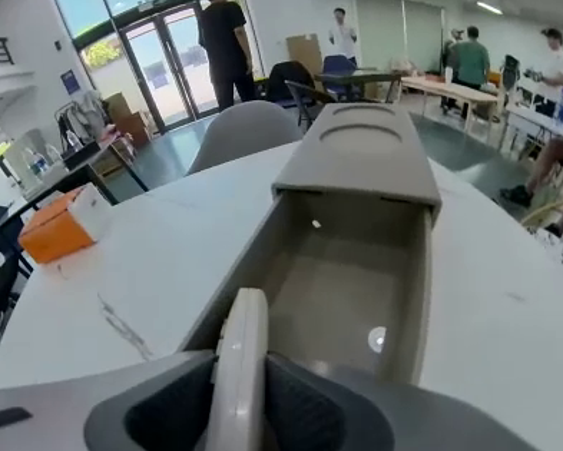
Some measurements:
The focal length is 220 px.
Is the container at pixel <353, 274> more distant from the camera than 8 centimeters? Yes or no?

Yes

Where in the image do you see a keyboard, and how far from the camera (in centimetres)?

I can't see the keyboard here.

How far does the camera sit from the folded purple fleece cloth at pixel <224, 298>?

I can't find the folded purple fleece cloth in this picture.

